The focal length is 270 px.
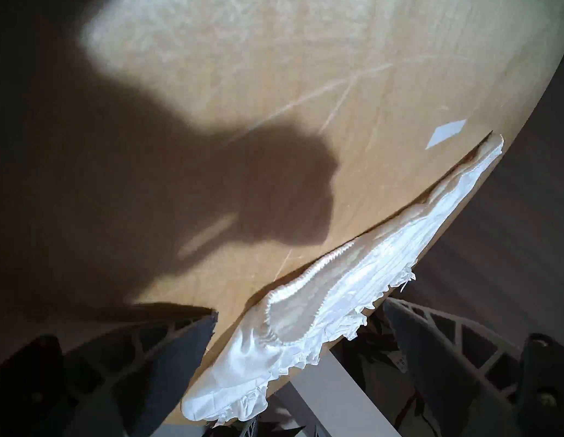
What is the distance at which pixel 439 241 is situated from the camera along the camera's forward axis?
112.7cm

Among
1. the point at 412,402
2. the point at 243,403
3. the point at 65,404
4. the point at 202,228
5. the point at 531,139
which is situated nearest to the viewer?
the point at 65,404

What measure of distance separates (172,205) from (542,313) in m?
1.34

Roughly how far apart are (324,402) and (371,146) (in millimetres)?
1107

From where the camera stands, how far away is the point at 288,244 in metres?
0.12

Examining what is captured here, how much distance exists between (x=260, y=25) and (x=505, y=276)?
127.3cm

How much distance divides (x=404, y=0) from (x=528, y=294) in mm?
1268

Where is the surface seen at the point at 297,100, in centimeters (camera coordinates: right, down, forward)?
(0.4, -3.1, 6.9)

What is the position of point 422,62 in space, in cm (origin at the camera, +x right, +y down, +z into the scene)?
(5.0, -5.7, 8.8)

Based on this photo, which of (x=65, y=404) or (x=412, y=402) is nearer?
(x=65, y=404)

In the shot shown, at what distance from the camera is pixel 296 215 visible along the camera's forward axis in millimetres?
109

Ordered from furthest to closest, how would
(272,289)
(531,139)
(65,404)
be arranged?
(531,139) > (272,289) > (65,404)

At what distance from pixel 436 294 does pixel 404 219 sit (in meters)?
1.29

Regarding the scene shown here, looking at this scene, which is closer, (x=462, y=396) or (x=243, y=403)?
(x=462, y=396)

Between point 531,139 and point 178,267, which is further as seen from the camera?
point 531,139

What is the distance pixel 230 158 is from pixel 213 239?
0.100 ft

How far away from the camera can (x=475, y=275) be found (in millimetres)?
1027

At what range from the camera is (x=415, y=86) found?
0.10 meters

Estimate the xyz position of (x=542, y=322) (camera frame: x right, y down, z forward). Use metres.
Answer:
(1.037, 0.409, 0.815)

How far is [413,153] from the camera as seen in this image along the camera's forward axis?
0.14m

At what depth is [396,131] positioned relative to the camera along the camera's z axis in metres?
0.11

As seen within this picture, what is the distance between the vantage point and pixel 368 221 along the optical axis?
16.9 centimetres

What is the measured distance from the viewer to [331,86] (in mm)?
72
